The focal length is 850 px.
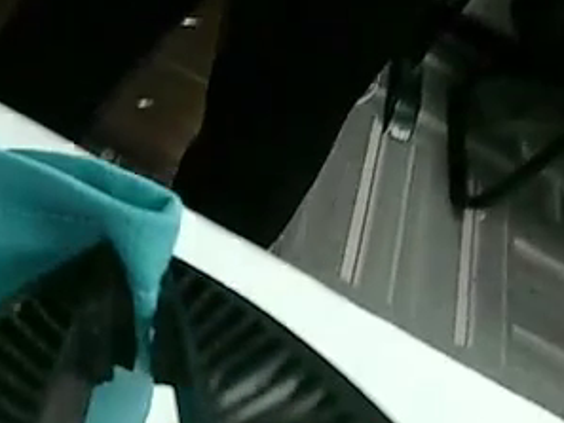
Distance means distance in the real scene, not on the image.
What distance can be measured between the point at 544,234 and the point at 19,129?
151.5cm

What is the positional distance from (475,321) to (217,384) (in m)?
1.527

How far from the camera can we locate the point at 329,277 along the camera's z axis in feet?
4.863

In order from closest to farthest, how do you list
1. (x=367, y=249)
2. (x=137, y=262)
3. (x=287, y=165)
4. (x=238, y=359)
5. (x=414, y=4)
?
(x=238, y=359)
(x=137, y=262)
(x=414, y=4)
(x=287, y=165)
(x=367, y=249)

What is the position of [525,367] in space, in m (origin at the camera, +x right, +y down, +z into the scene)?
(0.416, 0.266, 1.571)

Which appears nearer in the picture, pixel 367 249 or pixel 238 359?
pixel 238 359

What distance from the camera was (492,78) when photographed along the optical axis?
1.974 m

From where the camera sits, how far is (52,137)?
0.484 m

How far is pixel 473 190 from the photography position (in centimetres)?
180.0

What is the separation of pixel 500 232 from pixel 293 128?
40.19 inches

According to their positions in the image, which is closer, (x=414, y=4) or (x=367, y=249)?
(x=414, y=4)

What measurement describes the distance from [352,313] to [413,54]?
1474mm

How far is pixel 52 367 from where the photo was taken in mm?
104

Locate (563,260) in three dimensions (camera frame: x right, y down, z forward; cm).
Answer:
(55.5, 9.5, 180.1)

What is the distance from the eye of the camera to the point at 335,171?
1652 mm

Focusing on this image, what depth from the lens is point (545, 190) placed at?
1.922 metres

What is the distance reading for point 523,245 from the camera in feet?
5.822

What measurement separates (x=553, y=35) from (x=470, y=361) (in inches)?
24.50

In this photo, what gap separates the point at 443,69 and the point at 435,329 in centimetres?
75.6

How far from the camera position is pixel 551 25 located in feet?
5.429

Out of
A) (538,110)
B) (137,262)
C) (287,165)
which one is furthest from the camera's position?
(538,110)

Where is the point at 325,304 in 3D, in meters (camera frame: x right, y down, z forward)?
(0.025, 0.053, 0.504)

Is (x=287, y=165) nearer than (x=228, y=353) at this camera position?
No
